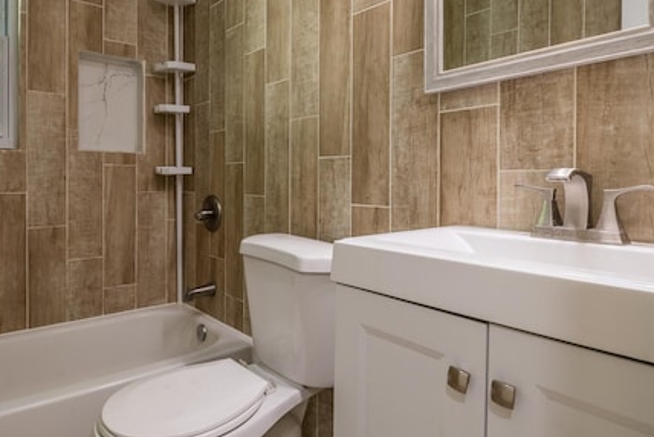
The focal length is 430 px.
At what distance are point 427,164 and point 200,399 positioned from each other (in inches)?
35.9

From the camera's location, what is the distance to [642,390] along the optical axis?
56cm

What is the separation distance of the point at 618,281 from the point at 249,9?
1.74 metres

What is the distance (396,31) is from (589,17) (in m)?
0.51

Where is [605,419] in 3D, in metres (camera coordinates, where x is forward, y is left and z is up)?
(0.59, -0.35, -0.25)

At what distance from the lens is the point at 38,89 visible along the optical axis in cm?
186

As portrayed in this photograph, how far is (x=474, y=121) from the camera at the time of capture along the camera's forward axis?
1.14 metres

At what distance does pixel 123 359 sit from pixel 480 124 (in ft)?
6.51

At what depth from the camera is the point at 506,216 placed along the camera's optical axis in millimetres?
1096

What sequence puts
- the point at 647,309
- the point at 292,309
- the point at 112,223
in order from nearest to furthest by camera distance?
the point at 647,309
the point at 292,309
the point at 112,223

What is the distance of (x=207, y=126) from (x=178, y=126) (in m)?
0.24

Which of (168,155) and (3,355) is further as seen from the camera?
(168,155)

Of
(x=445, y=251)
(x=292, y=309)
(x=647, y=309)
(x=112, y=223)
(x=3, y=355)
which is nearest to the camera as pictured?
(x=647, y=309)

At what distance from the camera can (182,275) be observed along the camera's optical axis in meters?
2.38

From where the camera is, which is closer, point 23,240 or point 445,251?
point 445,251

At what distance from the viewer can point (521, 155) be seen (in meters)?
1.06

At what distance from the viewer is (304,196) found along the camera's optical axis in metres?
1.61

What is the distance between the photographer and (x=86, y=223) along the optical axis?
206 cm

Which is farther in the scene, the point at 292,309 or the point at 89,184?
the point at 89,184

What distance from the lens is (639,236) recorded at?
3.02ft

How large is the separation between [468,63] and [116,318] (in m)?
1.97

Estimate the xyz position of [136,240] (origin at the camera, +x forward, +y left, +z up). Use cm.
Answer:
(224, 103, -11)

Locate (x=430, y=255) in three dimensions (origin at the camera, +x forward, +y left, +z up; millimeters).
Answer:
(767, -177, -62)
